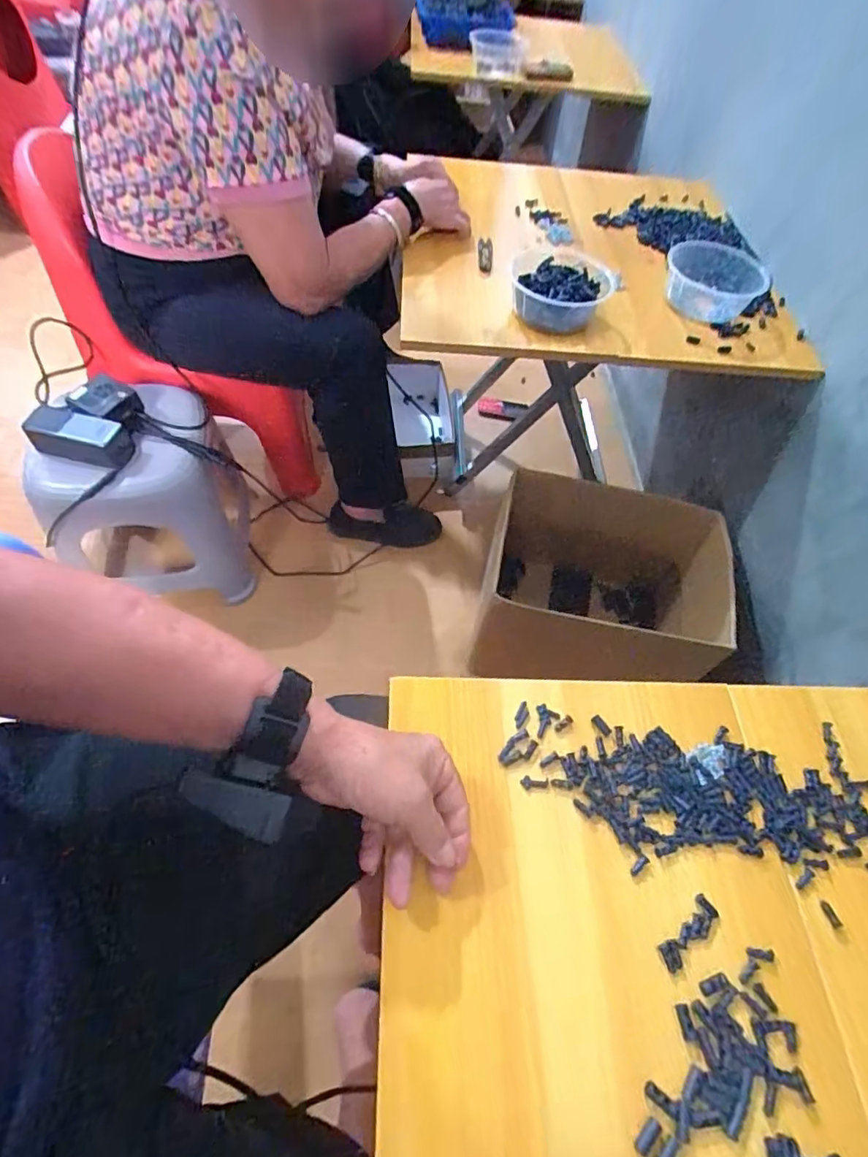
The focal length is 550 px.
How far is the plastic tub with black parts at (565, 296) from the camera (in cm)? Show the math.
Edges: (511, 285), (618, 285)
Real size ≈ 15.6 cm
Size in the image = 618 - 511 = 107 px
Depth = focal length · real size / size in the image = 550 · 15.6 / 107 = 80.2 cm
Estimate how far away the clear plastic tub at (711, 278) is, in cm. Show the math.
Edges: (666, 283), (771, 283)
Real size ≈ 16.0 cm
Size in the image = 771 - 666 = 105 px
Depth = focal length · real size / size in the image = 550 · 16.0 / 105 = 83.8 cm
